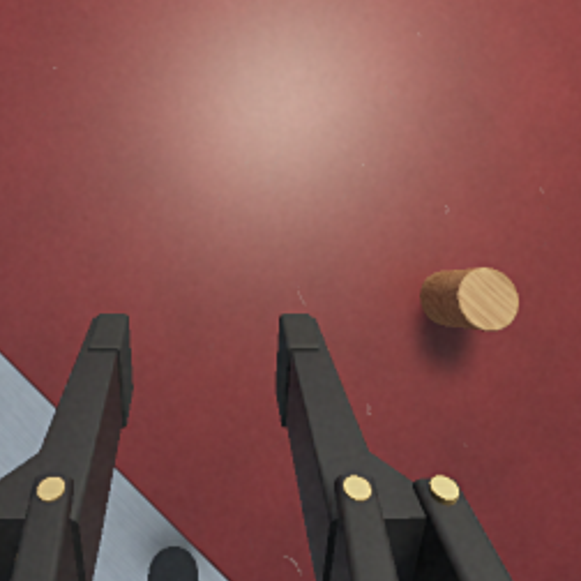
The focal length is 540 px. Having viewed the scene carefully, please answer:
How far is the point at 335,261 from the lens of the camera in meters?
0.331

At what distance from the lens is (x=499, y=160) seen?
13.95 inches

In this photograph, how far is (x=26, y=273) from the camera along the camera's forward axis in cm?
29.0

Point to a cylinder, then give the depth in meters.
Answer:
[469,298], 0.300 meters

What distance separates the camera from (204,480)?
0.314m
